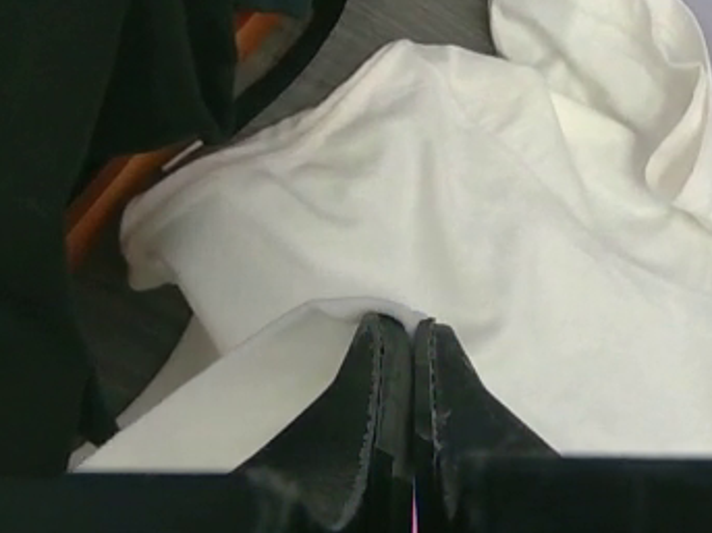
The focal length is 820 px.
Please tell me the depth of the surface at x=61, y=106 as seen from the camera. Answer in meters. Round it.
Its depth is about 0.22 meters.

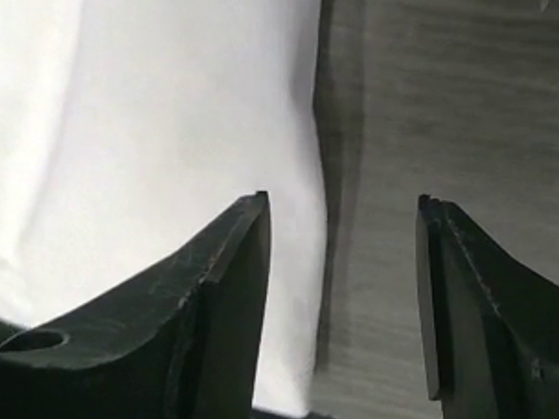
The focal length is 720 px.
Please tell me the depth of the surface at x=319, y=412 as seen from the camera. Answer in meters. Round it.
Its depth is about 0.23 meters.

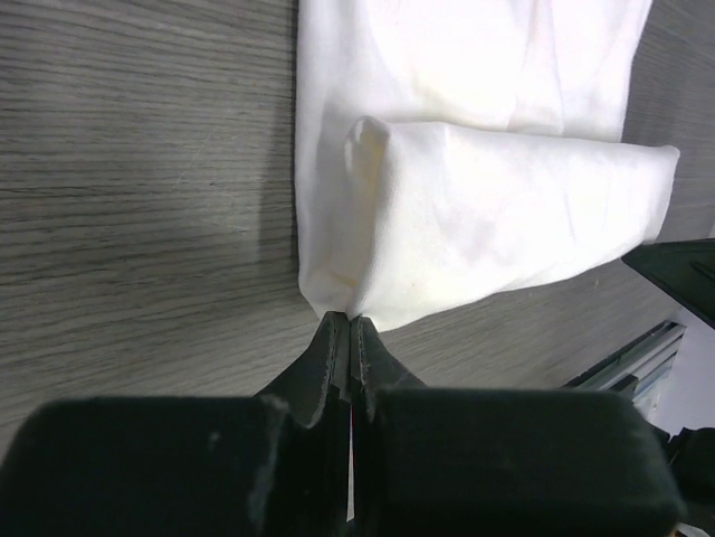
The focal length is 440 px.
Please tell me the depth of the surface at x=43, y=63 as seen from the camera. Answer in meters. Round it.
Its depth is about 0.10 meters.

